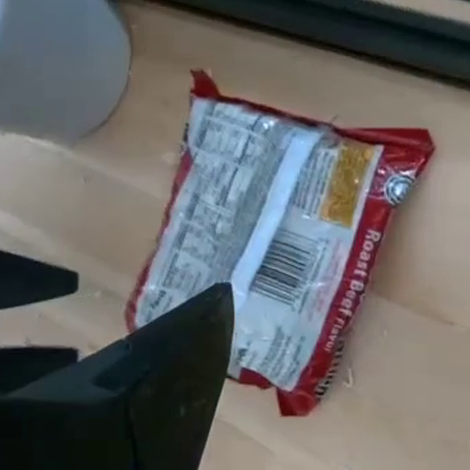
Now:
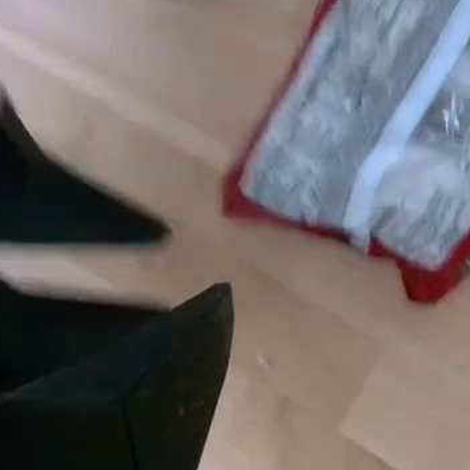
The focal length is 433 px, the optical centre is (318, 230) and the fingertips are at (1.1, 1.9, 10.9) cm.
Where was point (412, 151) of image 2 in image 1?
[254, 297]
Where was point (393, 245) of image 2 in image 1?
[257, 374]
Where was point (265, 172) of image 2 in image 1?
[150, 310]
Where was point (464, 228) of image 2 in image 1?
[305, 360]
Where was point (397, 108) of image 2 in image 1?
[240, 261]
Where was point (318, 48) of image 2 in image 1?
[181, 205]
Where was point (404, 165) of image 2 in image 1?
[249, 309]
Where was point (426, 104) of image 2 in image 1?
[262, 257]
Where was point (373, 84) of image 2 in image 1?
[222, 240]
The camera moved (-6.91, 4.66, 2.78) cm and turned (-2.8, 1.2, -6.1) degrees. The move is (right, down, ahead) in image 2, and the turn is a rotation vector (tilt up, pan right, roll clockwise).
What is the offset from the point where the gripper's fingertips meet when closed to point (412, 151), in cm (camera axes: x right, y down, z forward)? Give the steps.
Match in image 1: (254, 297)
Lens distortion: small
Corrected for the turn = (254, 297) rotated by (2.8, -1.2, 6.1) degrees = (239, 268)
Disparity in x = 239 - 412 = -173 px
Pixels from centre = 239 - 318 = -79 px
Depth = (focal length * move right - pixels from centre * move ahead) / disparity = (433 * (-6.91) - (-79) * 2.78) / (-173) = (-2992.03 - (-219.62)) / (-173) = -2772.41 / (-173) = 16.0 cm
Right of the camera = (x - centre x) * depth / focal length = (412 - 318) * 16.0 / 433 = 3.5 cm
Down from the camera = (y - centre y) * depth / focal length = (151 - 230) * 16.0 / 433 = -2.9 cm
Offset = (right, down, depth) - fingertips = (3.5, -2.9, 16.0) - (1.1, 1.9, 10.9) = (2.4, -4.8, 5.1) cm
Between the fingers? no
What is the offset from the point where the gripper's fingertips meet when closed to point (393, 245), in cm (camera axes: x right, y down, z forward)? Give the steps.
Match in image 1: (257, 374)
Lens distortion: small
Corrected for the turn = (257, 374) rotated by (2.8, -1.2, 6.1) degrees = (235, 344)
Disparity in x = 235 - 393 = -158 px
Pixels from centre = 235 - 318 = -83 px
Depth = (focal length * move right - pixels from centre * move ahead) / disparity = (433 * (-6.91) - (-83) * 2.78) / (-158) = (-2992.03 - (-230.74)) / (-158) = -2761.29 / (-158) = 17.5 cm
Right of the camera = (x - centre x) * depth / focal length = (393 - 318) * 17.5 / 433 = 3.0 cm
Down from the camera = (y - centre y) * depth / focal length = (245 - 230) * 17.5 / 433 = 0.6 cm
Offset = (right, down, depth) - fingertips = (3.0, 0.6, 17.5) - (1.1, 1.9, 10.9) = (1.9, -1.3, 6.6) cm
Between the fingers? no
